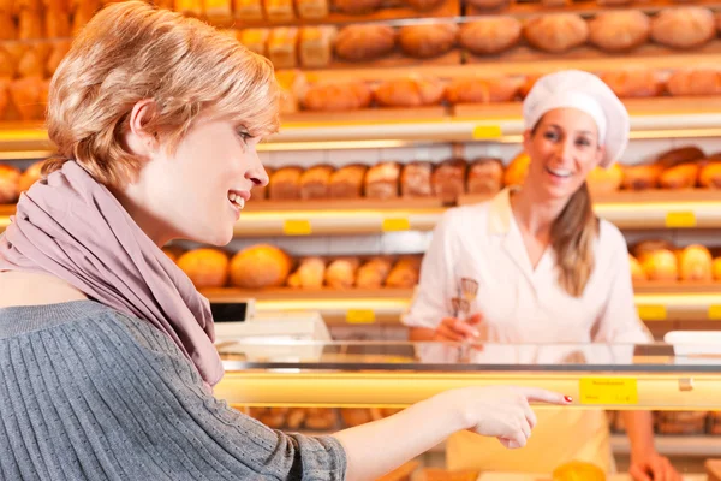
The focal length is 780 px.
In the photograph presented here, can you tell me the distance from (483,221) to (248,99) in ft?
5.15

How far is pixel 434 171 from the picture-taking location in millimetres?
3996

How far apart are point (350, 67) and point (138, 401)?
11.4 ft

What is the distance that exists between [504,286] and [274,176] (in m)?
1.95

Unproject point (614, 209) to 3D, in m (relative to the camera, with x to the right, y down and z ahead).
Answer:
(1.20, -0.14, 3.69)

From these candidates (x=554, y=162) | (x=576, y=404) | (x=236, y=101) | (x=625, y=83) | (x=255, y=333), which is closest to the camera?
(x=236, y=101)

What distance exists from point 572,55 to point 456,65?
0.59 m

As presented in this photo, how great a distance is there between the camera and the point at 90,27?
1024 mm

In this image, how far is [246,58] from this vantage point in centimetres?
106

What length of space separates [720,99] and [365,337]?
2.08 meters

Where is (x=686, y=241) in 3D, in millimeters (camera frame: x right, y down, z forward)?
(1697, 3, 4078)

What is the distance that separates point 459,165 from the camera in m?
3.97

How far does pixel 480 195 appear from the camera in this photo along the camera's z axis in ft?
12.4

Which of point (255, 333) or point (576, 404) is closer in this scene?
point (576, 404)

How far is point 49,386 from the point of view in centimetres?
88

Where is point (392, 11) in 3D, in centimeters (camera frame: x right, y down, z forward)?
(17, -122, 418)

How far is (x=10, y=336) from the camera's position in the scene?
0.89m

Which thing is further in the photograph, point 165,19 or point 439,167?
point 439,167

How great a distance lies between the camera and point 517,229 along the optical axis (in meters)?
2.48

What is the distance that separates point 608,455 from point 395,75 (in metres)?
2.93

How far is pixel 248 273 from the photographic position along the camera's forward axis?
397 centimetres

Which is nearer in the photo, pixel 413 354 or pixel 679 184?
pixel 413 354

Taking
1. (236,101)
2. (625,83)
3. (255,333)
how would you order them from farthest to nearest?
1. (625,83)
2. (255,333)
3. (236,101)
